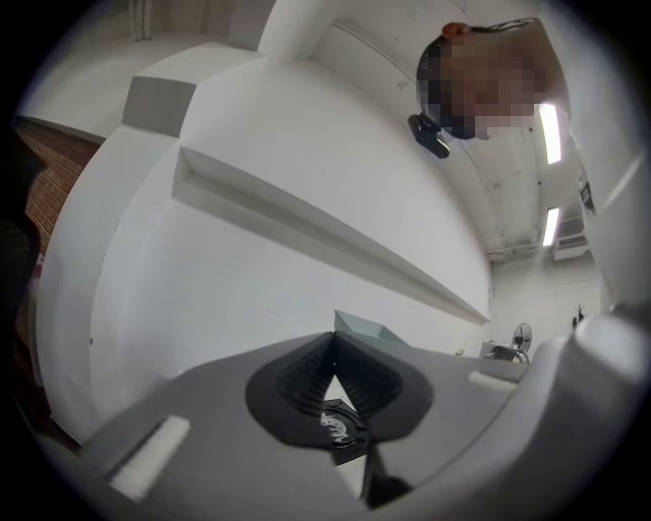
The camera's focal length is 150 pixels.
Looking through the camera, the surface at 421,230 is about 94cm away.
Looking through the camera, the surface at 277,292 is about 62cm away.
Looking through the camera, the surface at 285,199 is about 58cm away.
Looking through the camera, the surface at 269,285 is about 61cm away.
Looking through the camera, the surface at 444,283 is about 103cm away.
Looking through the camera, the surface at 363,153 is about 78cm away.
